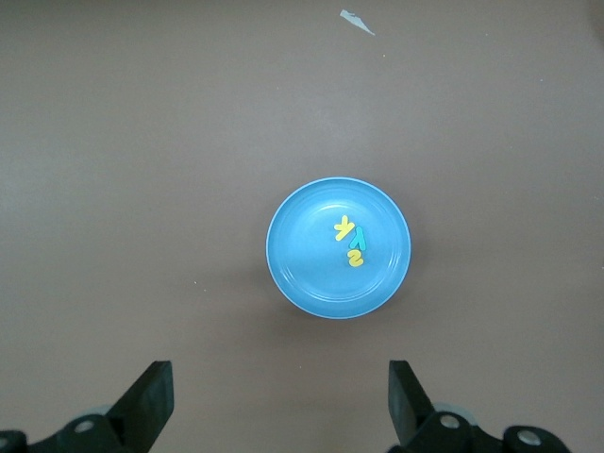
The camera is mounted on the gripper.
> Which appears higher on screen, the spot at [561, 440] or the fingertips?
the fingertips
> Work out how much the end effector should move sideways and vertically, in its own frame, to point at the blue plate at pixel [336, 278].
right by 2.2 in, down by 1.5 in
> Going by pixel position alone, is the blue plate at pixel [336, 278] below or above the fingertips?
above
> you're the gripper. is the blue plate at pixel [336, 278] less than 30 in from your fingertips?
yes
